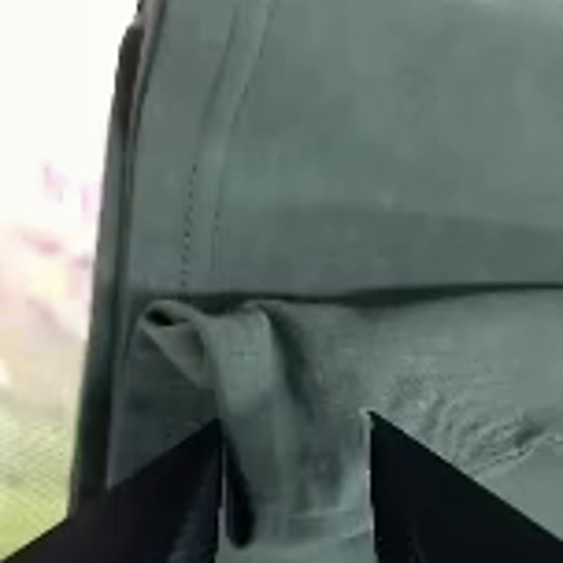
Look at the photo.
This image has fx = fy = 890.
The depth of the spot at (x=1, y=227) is 7.3 in.
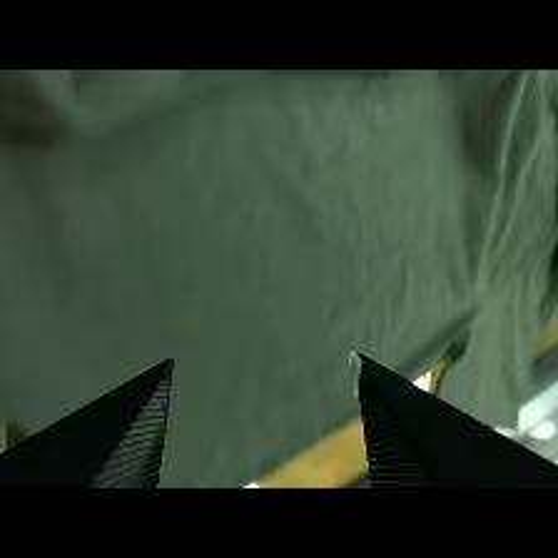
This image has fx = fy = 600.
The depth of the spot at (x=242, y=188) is 14.1 in.
